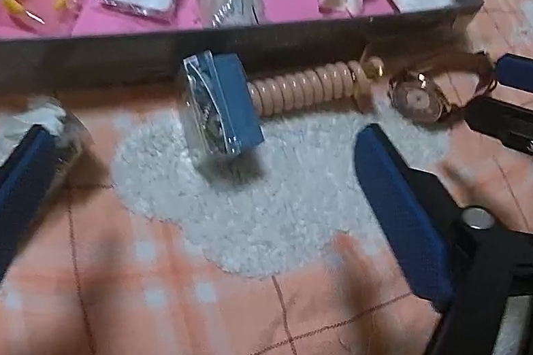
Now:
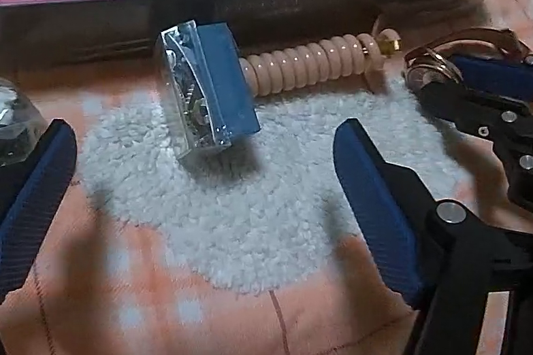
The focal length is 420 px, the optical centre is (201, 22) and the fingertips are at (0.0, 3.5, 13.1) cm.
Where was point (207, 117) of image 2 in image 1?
[222, 131]
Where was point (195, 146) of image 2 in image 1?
[210, 154]
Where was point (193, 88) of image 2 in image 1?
[210, 107]
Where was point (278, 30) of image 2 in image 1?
[280, 59]
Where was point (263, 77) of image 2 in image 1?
[266, 99]
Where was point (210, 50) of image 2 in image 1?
[223, 76]
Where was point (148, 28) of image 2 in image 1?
[169, 58]
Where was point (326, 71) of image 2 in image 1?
[320, 93]
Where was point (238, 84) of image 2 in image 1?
[246, 104]
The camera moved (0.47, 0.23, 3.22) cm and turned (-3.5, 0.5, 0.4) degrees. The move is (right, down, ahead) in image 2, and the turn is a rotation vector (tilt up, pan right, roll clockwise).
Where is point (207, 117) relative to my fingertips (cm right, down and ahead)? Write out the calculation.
In image 1: (222, 131)
Lens distortion: small
Corrected for the turn = (222, 131) rotated by (3.5, -0.5, -0.4) degrees = (219, 104)
Parallax in y = 104 - 117 = -13 px
Pixels from centre = 104 - 22 = 82 px
Depth = (focal length * move down - pixels from centre * move ahead) / parallax = (420 * 0.23 - 82 * 3.22) / (-13) = (96.6 - 264.04) / (-13) = -167.44 / (-13) = 12.9 cm
Right of the camera = (x - centre x) * depth / focal length = (207 - 201) * 12.9 / 420 = 0.2 cm
Down from the camera = (y - centre y) * depth / focal length = (117 - 22) * 12.9 / 420 = 2.9 cm
From the fingertips = (right, down, depth) - fingertips = (0.2, 2.9, 12.9) - (0.0, 3.5, 13.1) = (0.2, -0.6, -0.2) cm
Between the fingers? yes
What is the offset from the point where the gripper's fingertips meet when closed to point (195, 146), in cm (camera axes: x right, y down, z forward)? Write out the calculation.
In image 1: (210, 154)
Lens distortion: too large to triangulate
Depth by eye ~ 13.2 cm
Right of the camera = (x - centre x) * depth / focal length = (195 - 201) * 13.2 / 420 = -0.2 cm
Down from the camera = (y - centre y) * depth / focal length = (146 - 22) * 13.2 / 420 = 3.9 cm
From the fingertips = (right, down, depth) - fingertips = (-0.2, 3.9, 13.2) - (0.0, 3.5, 13.1) = (-0.2, 0.4, 0.1) cm
Between the fingers? yes
